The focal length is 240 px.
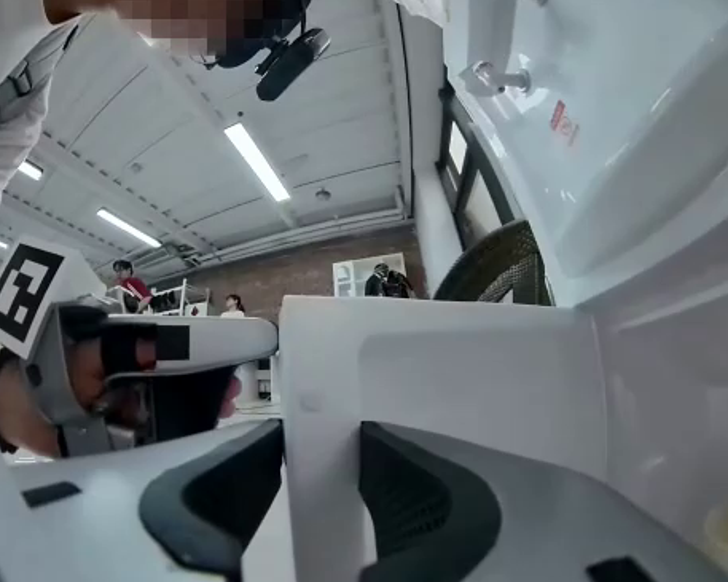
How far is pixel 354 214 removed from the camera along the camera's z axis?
3.888 meters

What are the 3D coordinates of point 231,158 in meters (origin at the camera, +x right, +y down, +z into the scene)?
(-1.540, -1.645, 2.448)

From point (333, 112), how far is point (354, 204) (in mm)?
1593

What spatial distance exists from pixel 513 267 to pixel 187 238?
15.216 ft

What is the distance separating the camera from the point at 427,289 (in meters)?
3.390

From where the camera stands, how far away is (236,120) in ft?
6.595

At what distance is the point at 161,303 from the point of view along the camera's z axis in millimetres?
3351

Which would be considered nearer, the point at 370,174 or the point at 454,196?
the point at 454,196

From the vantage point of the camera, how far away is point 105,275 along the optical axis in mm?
3916

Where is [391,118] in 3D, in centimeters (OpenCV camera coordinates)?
(34.3, -186.9, 235.6)

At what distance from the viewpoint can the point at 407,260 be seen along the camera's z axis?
3566mm

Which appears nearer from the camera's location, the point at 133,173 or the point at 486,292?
the point at 486,292

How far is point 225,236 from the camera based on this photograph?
155.26 inches

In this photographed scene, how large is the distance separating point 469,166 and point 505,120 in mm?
1909

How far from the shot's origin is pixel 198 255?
389.2 cm

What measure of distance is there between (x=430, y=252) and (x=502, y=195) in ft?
4.626

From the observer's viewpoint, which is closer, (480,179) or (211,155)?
(480,179)
